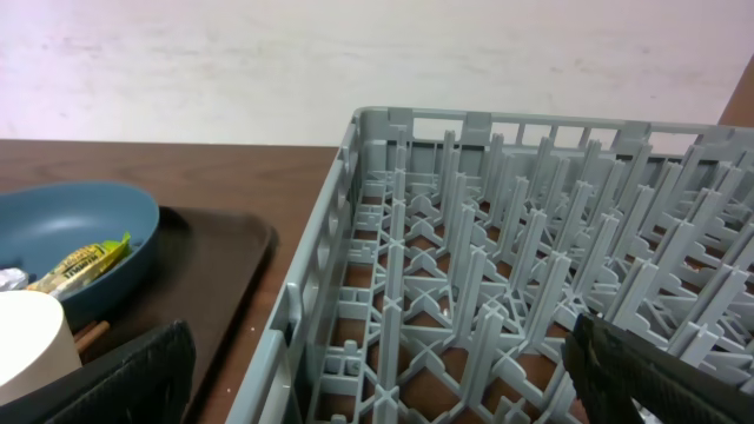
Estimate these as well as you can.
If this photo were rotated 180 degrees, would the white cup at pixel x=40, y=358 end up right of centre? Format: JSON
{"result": "yes"}
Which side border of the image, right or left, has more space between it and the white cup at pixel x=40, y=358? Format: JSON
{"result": "right"}
